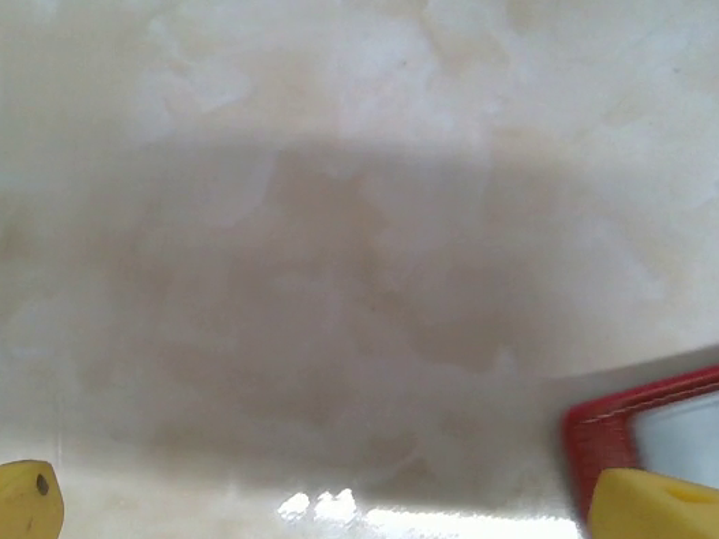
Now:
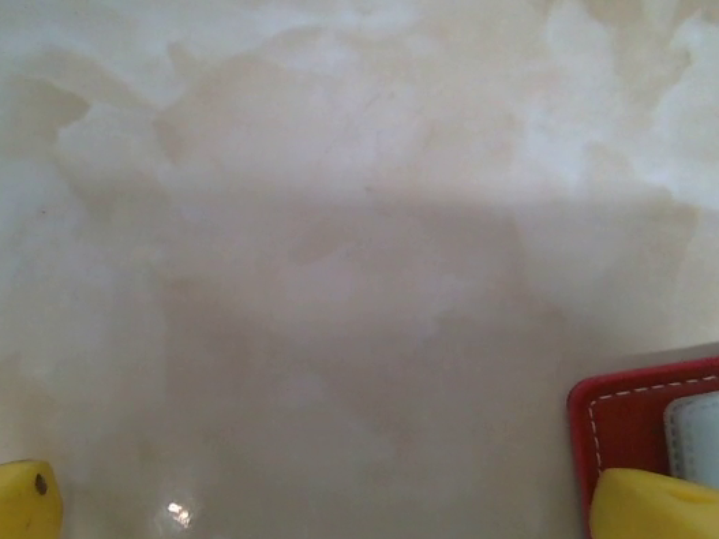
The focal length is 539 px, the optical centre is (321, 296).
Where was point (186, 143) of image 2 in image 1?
[531, 20]
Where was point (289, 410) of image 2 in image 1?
[580, 248]
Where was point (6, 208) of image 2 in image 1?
[375, 56]
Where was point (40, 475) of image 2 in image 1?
on the gripper
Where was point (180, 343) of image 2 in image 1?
[499, 181]
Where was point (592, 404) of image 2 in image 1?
moved
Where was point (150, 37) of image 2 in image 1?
out of view
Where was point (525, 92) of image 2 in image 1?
out of view
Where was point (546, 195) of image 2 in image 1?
out of view
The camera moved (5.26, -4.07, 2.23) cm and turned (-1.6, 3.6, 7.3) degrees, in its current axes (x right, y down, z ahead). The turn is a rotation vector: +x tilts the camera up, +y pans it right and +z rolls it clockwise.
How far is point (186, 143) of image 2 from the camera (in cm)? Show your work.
Same point in image 1: (531, 20)
Lens distortion: small
Without the rotation = (531, 20) rotated by (1.6, -3.6, -7.3) degrees = (459, -16)
Disparity in x = 459 - 186 = 273 px
Pixels from centre = 459 - 321 = 138 px
Depth = (focal length * move right - pixels from centre * move ahead) / disparity = (539 * 5.26 - 138 * 2.23) / 273 = (2835.14 - 307.74) / 273 = 2527.4 / 273 = 9.3 cm
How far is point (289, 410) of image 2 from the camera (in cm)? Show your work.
Same point in image 1: (580, 248)
Lens distortion: small
Without the rotation = (580, 248) rotated by (1.6, -3.6, -7.3) degrees = (532, 205)
Disparity in x = 532 - 289 = 243 px
Pixels from centre = 532 - 321 = 211 px
Depth = (focal length * move right - pixels from centre * move ahead) / disparity = (539 * 5.26 - 211 * 2.23) / 243 = (2835.14 - 470.53) / 243 = 2364.61 / 243 = 9.7 cm
